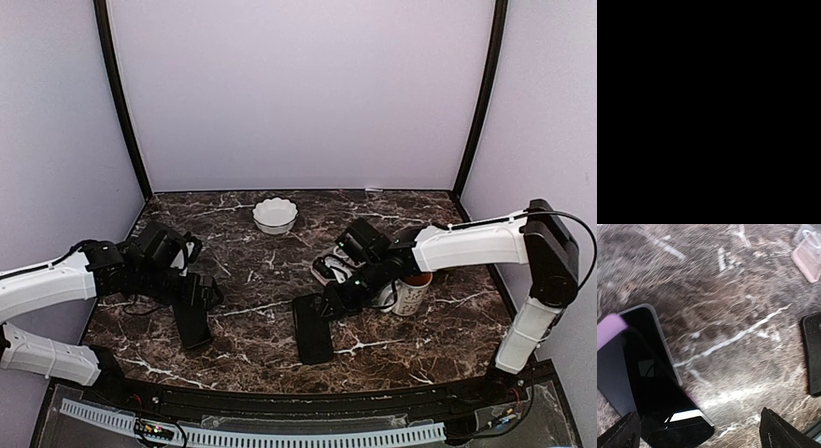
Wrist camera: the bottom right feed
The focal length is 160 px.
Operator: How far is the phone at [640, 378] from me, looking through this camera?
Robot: Around 5.5 in.
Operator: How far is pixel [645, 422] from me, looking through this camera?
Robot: Around 5.4 in.
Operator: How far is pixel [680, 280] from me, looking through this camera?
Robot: Around 7.4 in.
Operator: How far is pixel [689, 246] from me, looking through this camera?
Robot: Around 7.7 in.
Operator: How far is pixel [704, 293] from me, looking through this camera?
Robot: Around 7.7 in.
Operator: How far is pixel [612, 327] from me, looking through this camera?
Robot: Around 5.5 in.
